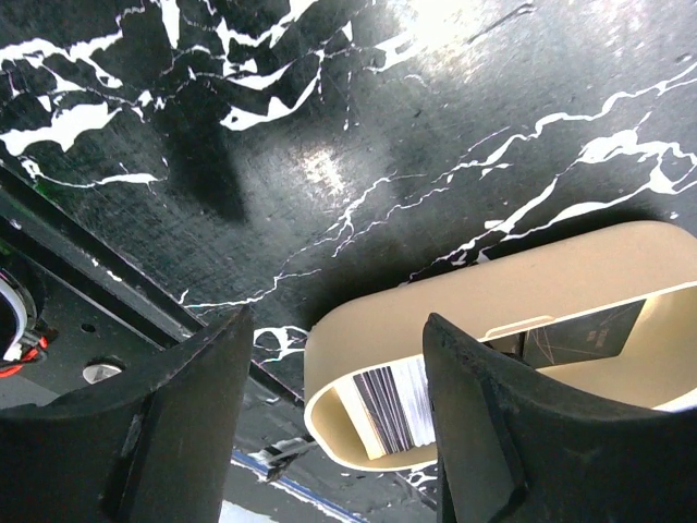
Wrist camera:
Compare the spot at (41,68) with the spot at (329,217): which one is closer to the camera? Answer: the spot at (41,68)
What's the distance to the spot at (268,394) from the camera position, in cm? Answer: about 25 cm
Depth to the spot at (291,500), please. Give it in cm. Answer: about 35 cm
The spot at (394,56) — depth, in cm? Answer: about 13 cm
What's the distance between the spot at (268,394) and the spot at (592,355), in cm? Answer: about 18 cm
